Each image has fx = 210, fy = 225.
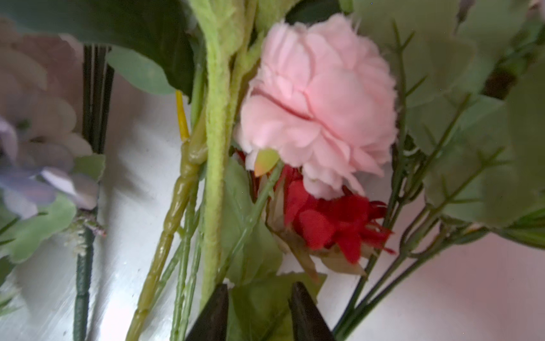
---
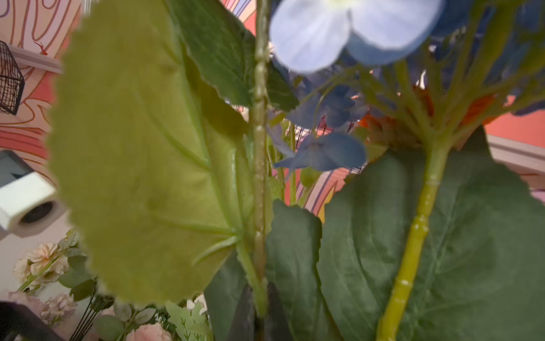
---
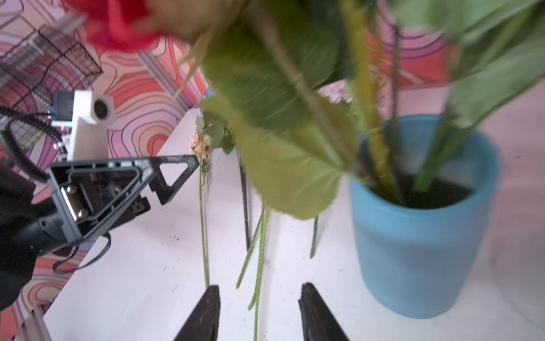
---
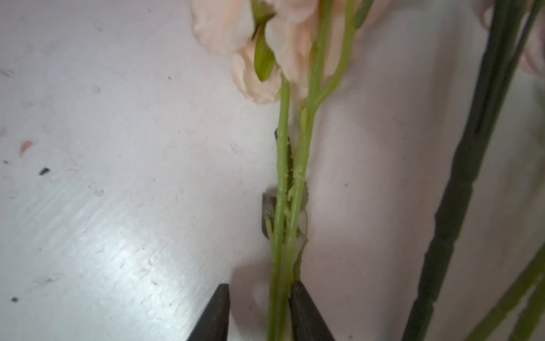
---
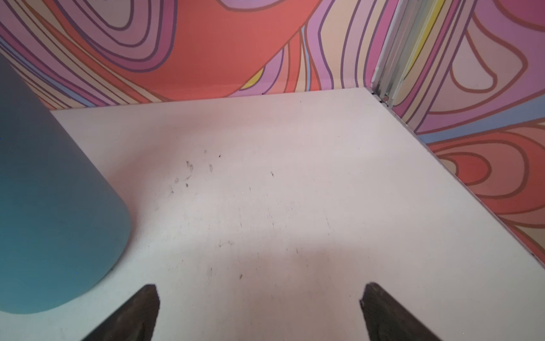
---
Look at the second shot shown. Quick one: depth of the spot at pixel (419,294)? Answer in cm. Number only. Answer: 9.5
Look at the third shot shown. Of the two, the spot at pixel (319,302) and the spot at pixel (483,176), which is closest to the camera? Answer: spot at pixel (319,302)
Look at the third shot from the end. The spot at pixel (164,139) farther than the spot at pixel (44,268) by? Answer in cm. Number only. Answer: 25.1
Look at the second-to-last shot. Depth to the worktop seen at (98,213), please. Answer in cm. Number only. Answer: 9.5
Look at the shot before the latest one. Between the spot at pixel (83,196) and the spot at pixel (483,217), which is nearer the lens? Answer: spot at pixel (83,196)
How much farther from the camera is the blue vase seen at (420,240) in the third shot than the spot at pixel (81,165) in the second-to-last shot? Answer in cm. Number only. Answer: 3.7
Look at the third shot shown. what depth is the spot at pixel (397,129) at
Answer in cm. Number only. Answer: 15.1
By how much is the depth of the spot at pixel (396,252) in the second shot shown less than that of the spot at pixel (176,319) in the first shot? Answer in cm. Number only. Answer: 2.4
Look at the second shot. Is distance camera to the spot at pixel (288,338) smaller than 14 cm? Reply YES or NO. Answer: YES
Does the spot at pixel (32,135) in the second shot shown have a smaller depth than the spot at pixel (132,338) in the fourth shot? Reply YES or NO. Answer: NO
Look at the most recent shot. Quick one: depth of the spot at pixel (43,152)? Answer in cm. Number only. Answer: 10.9
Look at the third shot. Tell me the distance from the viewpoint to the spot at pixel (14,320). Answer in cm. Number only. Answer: 52.6
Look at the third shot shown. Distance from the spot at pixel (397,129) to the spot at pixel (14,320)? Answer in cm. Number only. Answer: 95.2
